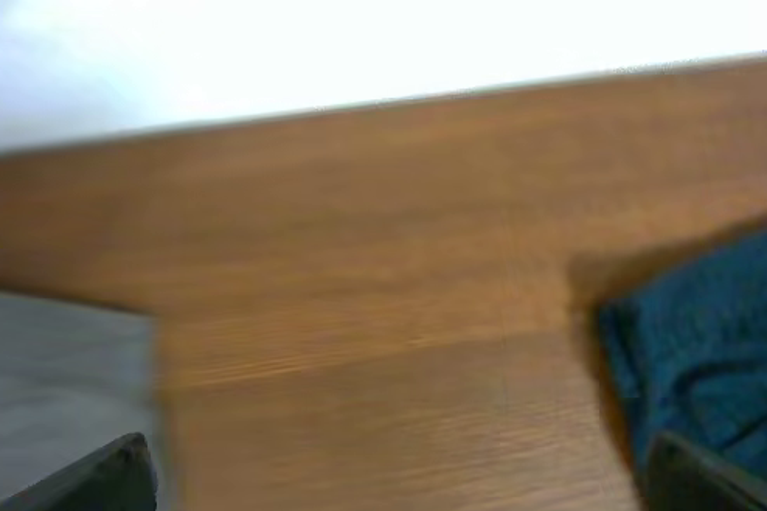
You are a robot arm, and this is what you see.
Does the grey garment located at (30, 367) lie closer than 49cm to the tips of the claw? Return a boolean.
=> True
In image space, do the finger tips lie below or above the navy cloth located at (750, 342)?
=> Below
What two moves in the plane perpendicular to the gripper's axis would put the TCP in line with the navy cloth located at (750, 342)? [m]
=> Right 0.199m, down 0.085m
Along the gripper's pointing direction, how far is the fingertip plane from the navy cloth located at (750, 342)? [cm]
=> Approximately 17.1cm
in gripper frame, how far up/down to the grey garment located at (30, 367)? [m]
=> Down 0.078m
